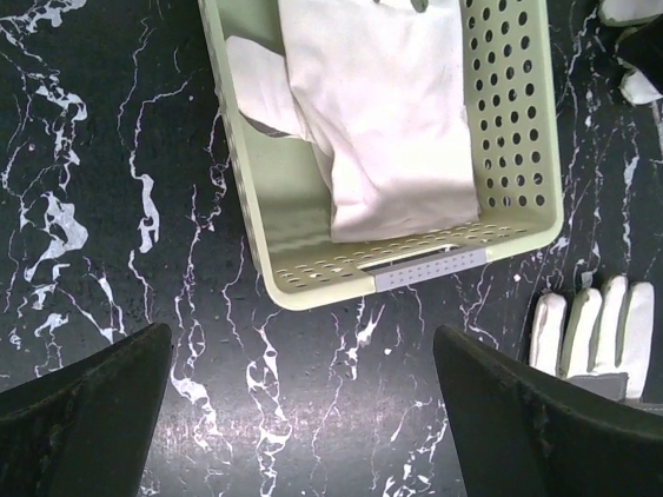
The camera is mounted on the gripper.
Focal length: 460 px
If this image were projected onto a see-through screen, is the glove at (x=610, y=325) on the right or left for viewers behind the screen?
left
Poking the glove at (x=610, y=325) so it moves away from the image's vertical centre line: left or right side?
left
